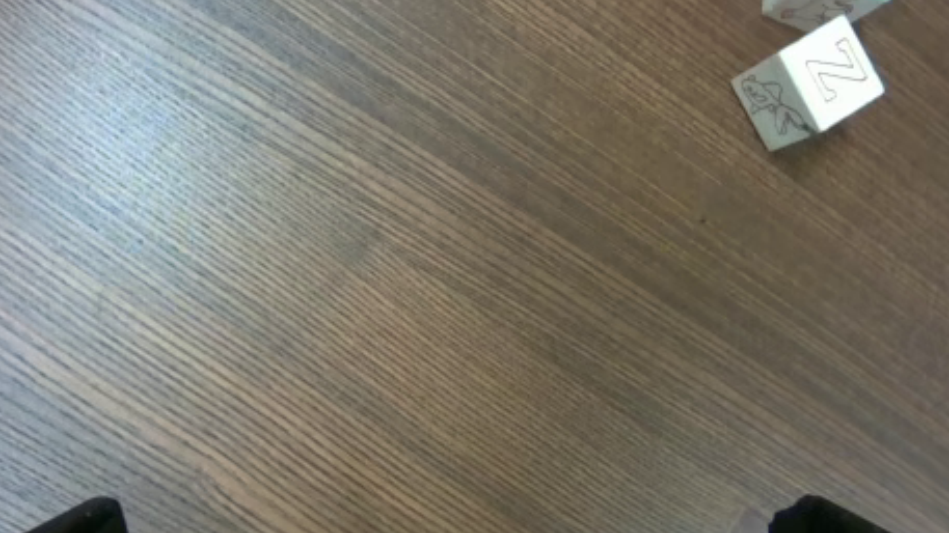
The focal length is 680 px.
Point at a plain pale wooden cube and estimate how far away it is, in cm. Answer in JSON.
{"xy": [815, 83], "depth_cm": 22.4}
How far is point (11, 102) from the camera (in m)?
0.208
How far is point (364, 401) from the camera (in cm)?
22.3
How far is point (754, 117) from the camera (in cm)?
25.0
